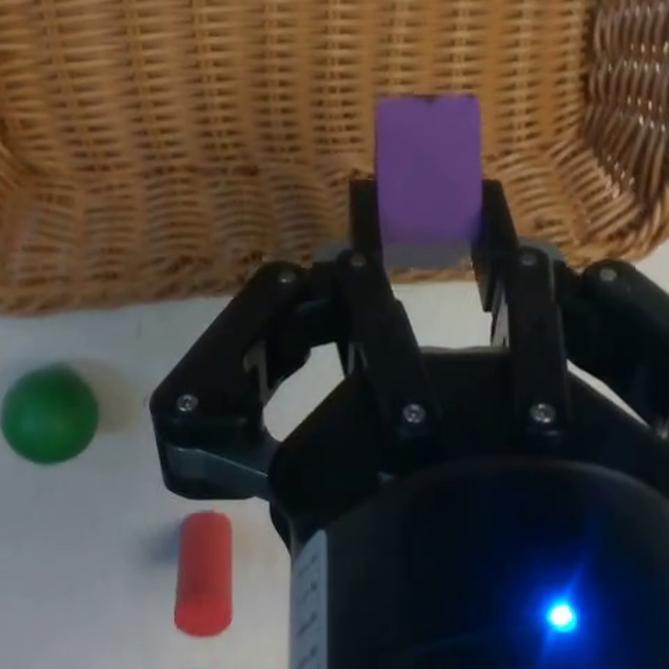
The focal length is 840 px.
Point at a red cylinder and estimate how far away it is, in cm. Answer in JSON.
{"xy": [204, 609], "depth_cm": 42.0}
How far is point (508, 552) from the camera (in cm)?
11.0
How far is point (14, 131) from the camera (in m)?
0.341
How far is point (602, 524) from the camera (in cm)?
11.3
